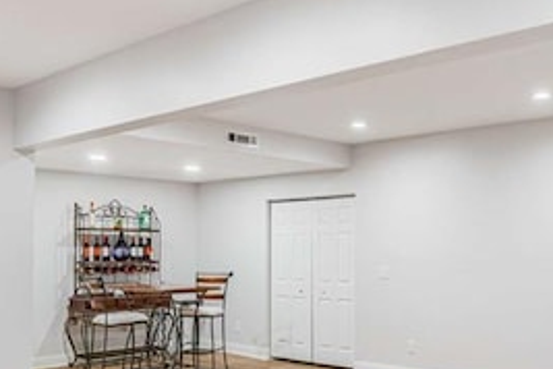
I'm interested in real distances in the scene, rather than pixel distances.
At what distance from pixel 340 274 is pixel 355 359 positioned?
103cm

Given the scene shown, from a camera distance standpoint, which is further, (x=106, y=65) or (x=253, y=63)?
(x=106, y=65)

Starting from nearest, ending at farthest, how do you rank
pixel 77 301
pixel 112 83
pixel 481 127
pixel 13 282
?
pixel 112 83
pixel 13 282
pixel 481 127
pixel 77 301

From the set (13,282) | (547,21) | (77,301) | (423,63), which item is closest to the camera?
(547,21)

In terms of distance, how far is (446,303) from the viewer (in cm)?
662

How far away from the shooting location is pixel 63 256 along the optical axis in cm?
883

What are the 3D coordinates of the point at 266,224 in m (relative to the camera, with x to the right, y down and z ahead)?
(-0.11, 0.55, 9.02)

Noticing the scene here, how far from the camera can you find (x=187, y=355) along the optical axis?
9.16m

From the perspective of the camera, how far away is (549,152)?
234 inches

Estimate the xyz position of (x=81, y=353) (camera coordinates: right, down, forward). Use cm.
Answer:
(-240, 215, 875)

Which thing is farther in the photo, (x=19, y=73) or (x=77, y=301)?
(x=77, y=301)

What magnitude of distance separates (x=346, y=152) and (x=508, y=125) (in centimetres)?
204

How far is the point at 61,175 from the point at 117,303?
6.23 feet

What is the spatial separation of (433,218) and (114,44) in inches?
149

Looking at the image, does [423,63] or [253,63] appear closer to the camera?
[423,63]

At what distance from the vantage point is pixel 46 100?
5.11 metres

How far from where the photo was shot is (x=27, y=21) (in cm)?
395

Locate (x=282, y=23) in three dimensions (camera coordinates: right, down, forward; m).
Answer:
(0.05, -0.74, 3.30)

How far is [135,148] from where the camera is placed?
677cm

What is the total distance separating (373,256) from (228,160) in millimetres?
1900

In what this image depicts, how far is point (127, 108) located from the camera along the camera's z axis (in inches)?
170

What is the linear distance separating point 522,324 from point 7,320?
14.2ft

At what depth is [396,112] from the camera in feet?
19.5
